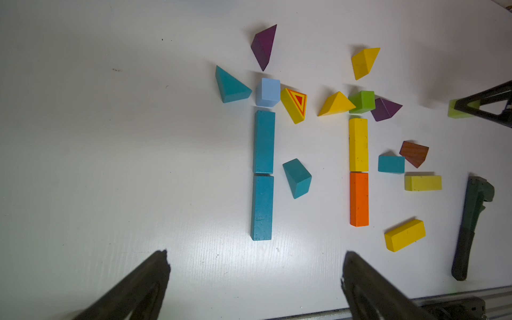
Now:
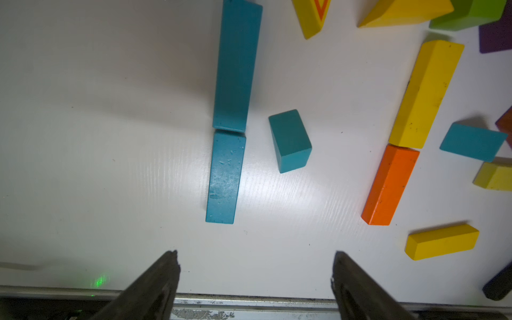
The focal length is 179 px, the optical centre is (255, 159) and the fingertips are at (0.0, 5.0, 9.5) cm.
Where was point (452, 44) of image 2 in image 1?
[361, 119]
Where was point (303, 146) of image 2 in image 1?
[307, 175]
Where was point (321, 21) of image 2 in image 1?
[303, 116]
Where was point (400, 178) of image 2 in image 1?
[363, 190]
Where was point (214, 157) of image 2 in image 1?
[256, 192]
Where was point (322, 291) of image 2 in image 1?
[342, 299]
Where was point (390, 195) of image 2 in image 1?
[362, 202]
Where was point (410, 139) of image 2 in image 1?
[360, 167]
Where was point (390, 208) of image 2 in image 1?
[365, 212]
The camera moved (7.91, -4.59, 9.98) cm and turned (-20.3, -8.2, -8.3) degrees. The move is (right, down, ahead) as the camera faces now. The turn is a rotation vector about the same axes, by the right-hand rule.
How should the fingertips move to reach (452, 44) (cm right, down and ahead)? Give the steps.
Match in image 1: (361, 119)
Lens distortion: small, but non-square pixels can throw off triangulation
Depth by eye ≈ 15.7 cm
Right of the camera ≈ 17.3 cm
Down from the camera ≈ -9.5 cm
From the fingertips = (right, down, depth) − fingertips = (17.3, -9.5, 15.7) − (0.0, 5.0, 9.5) = (17.3, -14.5, 6.2) cm
Between the fingers? no
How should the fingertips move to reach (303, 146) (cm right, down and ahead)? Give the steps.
Match in image 1: (307, 175)
Lens distortion: small
Corrected for the turn = (307, 175) rotated by (20.3, 8.2, 8.3) degrees = (340, 120)
Parallax in x = 340 − 303 = 37 px
Pixels from centre = 340 − 255 = 85 px
Depth = (focal length × move right − pixels from centre × move ahead) ÷ parallax = (179 × 7.91 − 85 × 9.98) ÷ 37 = (1415.89 − 848.3) ÷ 37 = 567.59 ÷ 37 = 15.3 cm
Right of the camera = (x − centre x) × depth ÷ focal length = (303 − 255) × 15.3 ÷ 179 = 4.1 cm
Down from the camera = (y − centre y) × depth ÷ focal length = (146 − 159) × 15.3 ÷ 179 = -1.1 cm
From the fingertips = (right, down, depth) − fingertips = (4.1, -1.1, 15.3) − (0.0, 5.0, 9.5) = (4.1, -6.1, 5.8) cm
Between the fingers? no
